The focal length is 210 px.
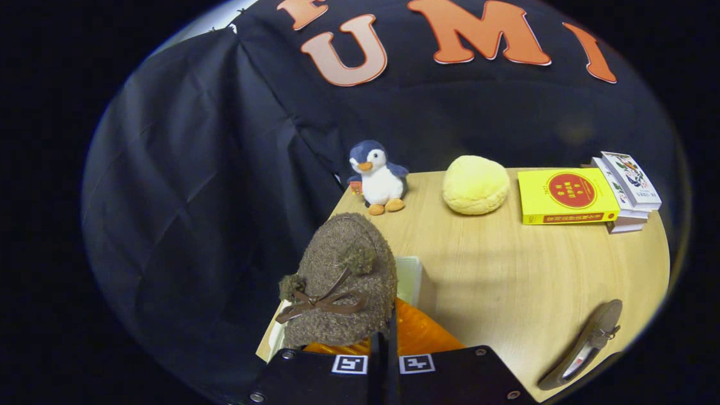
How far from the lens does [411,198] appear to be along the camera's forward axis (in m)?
0.614

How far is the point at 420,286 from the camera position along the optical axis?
0.236m

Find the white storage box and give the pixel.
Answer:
(412, 279)

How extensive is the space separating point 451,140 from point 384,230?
40.4cm

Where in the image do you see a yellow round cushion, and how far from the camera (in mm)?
[476,184], 412 mm

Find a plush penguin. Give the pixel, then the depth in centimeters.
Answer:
(377, 179), 57.4 centimeters

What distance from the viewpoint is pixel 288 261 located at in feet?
3.123

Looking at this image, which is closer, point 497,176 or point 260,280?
point 497,176

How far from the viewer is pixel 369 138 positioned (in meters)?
0.792

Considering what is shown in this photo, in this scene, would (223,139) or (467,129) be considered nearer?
(467,129)

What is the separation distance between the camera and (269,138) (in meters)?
0.846

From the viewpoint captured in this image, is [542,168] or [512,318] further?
[542,168]

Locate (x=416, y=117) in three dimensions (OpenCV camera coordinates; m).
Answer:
(0.176, -0.326, 0.623)

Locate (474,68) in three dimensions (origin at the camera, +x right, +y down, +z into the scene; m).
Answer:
(0.296, -0.437, 0.394)

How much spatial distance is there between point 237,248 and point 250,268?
0.119 meters

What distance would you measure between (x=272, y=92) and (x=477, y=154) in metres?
0.916

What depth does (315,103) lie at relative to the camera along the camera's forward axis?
0.773m

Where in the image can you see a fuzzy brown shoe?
(342, 282)

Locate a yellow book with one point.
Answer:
[567, 196]

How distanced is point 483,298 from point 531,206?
0.858ft

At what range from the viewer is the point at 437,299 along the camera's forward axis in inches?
13.68

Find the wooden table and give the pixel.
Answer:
(519, 276)

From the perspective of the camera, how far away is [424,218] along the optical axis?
1.751 ft
